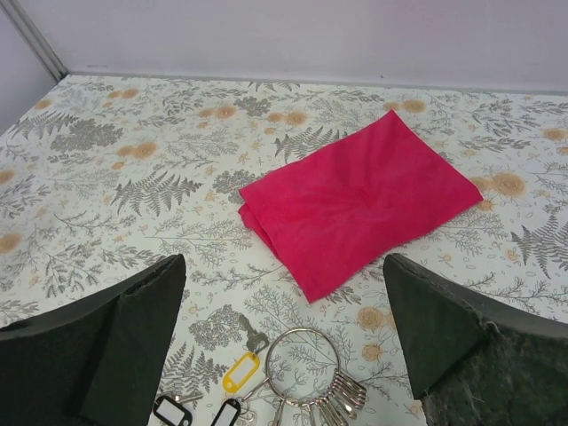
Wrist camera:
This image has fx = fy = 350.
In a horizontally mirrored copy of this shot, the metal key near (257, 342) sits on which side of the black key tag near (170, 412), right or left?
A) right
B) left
B
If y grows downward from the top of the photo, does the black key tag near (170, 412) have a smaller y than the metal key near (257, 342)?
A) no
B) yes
A
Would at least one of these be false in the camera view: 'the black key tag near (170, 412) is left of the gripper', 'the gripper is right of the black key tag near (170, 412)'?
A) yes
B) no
B
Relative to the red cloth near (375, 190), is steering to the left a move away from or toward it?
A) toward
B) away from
B
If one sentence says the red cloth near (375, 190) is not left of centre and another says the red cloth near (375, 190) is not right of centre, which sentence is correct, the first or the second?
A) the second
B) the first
B
